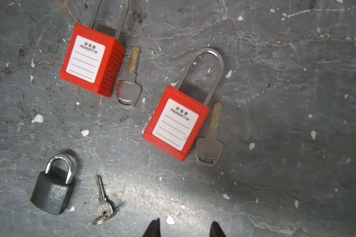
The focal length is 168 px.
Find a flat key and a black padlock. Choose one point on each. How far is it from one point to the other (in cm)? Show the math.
Flat key: pixel (129, 85), depth ≈ 15.4 cm
Black padlock: pixel (53, 188), depth ≈ 15.4 cm
Gap in the image plane ≈ 11.2 cm
Depth gap = 15.4 - 15.4 = 0.0 cm
Distance = √(gap in the image plane² + depth gap²) = √(11.2² + 0.0²) = 11.2 cm
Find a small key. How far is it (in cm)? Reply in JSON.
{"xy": [102, 203], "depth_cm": 16.0}
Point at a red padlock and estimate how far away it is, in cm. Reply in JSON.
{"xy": [93, 61], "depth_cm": 13.8}
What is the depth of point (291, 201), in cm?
14.3
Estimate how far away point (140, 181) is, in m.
0.157
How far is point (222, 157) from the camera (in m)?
0.149
